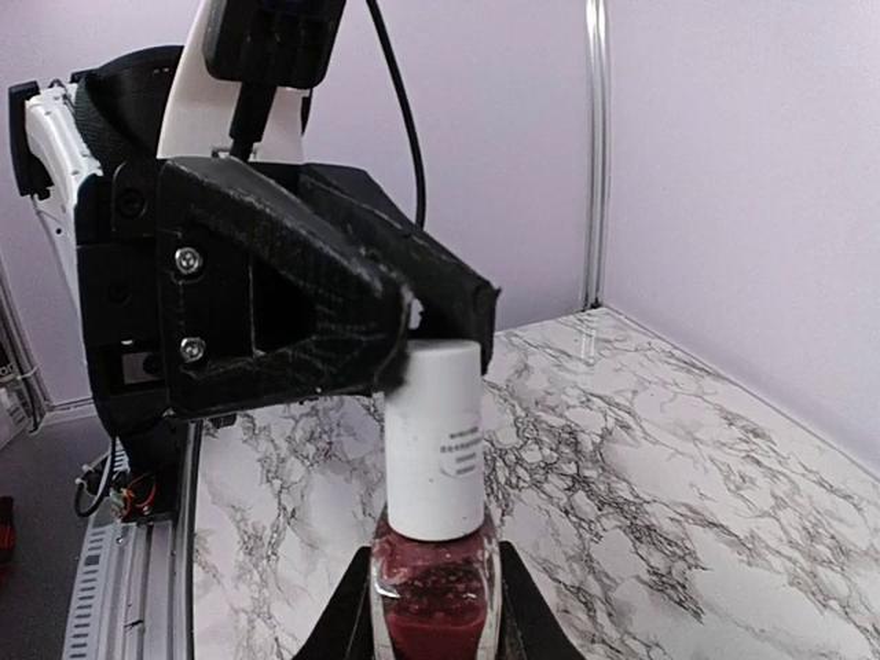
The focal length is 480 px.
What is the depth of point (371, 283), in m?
0.070
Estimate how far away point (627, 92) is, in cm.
70.8
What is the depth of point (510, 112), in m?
0.727
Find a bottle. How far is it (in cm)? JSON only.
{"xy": [435, 560], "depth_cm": 6.7}
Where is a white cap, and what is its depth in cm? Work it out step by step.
Location: (432, 413)
Endpoints: (385, 442), (481, 440)
Span in the image = sqrt((481 - 385)^2 + (442 - 440)^2) = 96 px
Real span ≈ 1.5 cm
Distance = focal length * real span / span in the image = 480 * 1.5 / 96 = 7.5 cm
